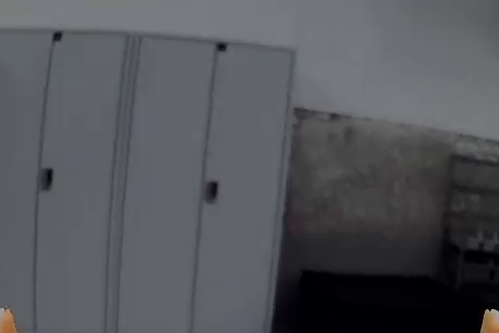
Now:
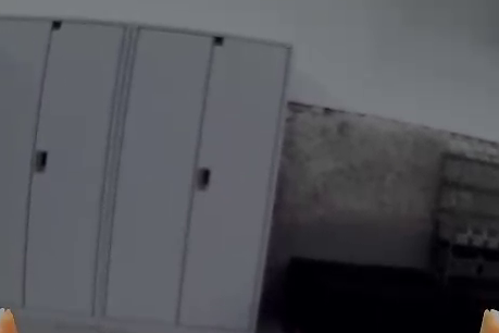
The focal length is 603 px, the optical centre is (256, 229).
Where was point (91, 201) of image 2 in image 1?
[99, 218]
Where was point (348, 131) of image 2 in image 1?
[354, 136]
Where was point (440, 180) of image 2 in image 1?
[449, 183]
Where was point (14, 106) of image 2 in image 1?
[18, 123]
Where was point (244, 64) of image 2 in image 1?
[248, 75]
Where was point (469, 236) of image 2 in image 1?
[479, 241]
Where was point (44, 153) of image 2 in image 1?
[49, 171]
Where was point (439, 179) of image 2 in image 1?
[448, 182]
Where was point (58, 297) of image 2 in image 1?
[68, 315]
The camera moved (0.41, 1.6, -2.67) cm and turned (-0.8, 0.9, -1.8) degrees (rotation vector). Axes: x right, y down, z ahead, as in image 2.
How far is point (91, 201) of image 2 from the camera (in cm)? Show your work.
In image 1: (99, 218)
Lens distortion: too large to triangulate
Depth by eye ≈ 326.2 cm
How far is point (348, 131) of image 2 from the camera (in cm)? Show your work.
In image 1: (354, 136)
Lens distortion: small
Corrected for the turn = (354, 136) rotated by (0.8, -0.9, 1.8) degrees = (348, 131)
Parallax in x = 348 - 348 = 0 px, too small to triangulate
Depth by eye ≈ 399.2 cm
